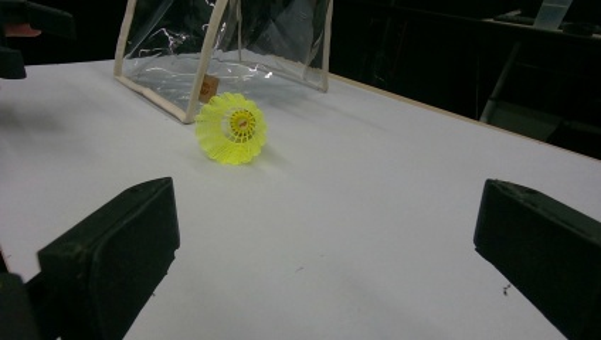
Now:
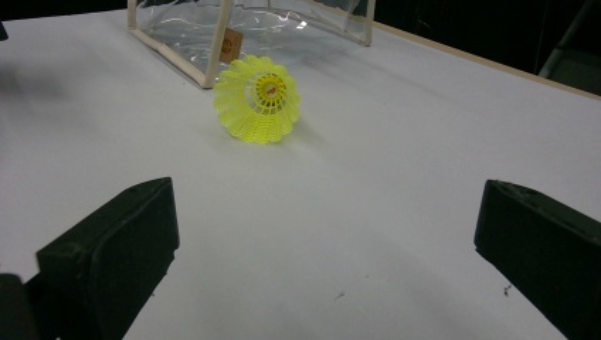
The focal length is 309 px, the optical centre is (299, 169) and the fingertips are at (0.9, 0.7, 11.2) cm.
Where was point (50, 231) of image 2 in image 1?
[49, 233]
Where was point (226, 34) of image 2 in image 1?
[204, 78]
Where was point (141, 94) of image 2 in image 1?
[128, 127]
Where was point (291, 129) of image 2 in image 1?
[259, 152]
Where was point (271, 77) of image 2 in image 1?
[243, 112]
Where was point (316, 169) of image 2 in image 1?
[282, 183]
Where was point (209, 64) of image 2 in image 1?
[189, 103]
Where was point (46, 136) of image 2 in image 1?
[44, 159]
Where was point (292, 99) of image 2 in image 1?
[260, 127]
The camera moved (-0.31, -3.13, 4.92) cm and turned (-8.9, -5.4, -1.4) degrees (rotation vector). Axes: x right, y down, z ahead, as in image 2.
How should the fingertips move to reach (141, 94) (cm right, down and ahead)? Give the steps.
Match in image 1: (128, 127)
Lens distortion: small
With the camera's turn undone = (128, 127) rotated by (8.9, 5.4, 1.4) degrees = (161, 76)
Shift in x = 161 - 141 = 20 px
Pixels from centre = 161 - 299 = -138 px
Depth = (focal length × move right - pixels from centre × move ahead) / shift = (309 × (-0.31) - (-138) × 4.92) / 20 = (-95.79 - (-678.96)) / 20 = 583.17 / 20 = 29.2 cm
Right of the camera ≈ -15.2 cm
Down from the camera ≈ -7.2 cm
From the fingertips = (right, down, depth) - fingertips = (-15.2, -7.2, 29.2) - (0.9, 0.7, 11.2) = (-16.1, -7.9, 18.0) cm
If I closed now, would that point be between the fingertips? no
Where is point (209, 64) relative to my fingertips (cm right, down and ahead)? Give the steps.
Match in image 1: (189, 103)
Lens distortion: small
With the camera's turn undone = (189, 103) rotated by (8.9, 5.4, 1.4) degrees = (219, 51)
Shift in y = 51 - 64 = -13 px
Pixels from centre = 51 - 169 = -118 px
Depth = (focal length × move down - pixels from centre × move ahead) / shift = (309 × (-3.13) - (-118) × 4.92) / (-13) = (-967.17 - (-580.56)) / (-13) = -386.61 / (-13) = 29.7 cm
Right of the camera ≈ -8.8 cm
Down from the camera ≈ -10.2 cm
From the fingertips = (right, down, depth) - fingertips = (-8.8, -10.2, 29.7) - (0.9, 0.7, 11.2) = (-9.7, -10.9, 18.5) cm
If I closed now, would that point be between the fingertips? no
